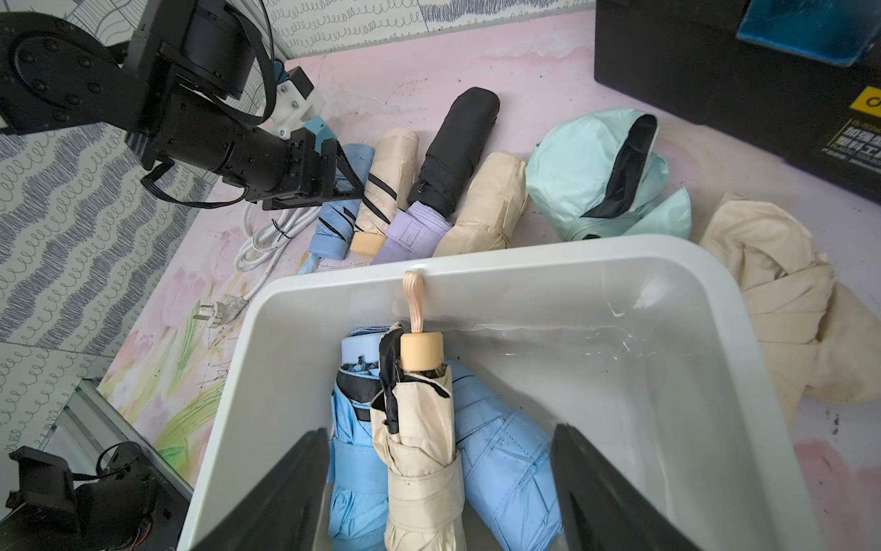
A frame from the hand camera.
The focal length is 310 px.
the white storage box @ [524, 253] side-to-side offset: 4.7 cm to the right
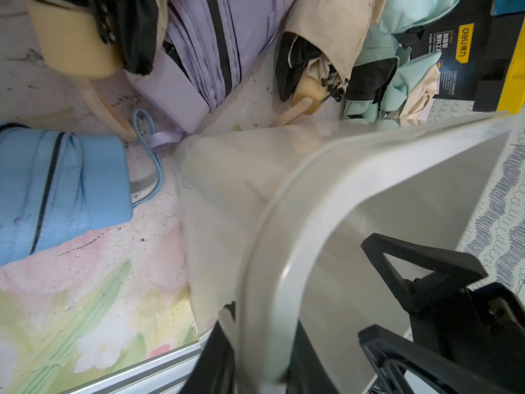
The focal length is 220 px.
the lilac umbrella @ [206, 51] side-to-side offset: 3.2 cm to the left
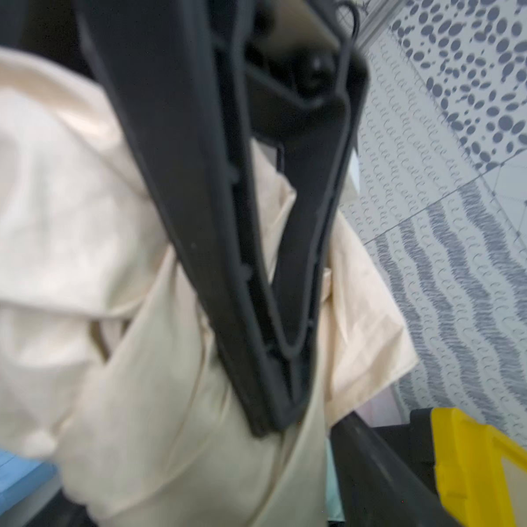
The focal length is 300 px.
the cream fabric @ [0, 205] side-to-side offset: 3.5 cm to the left
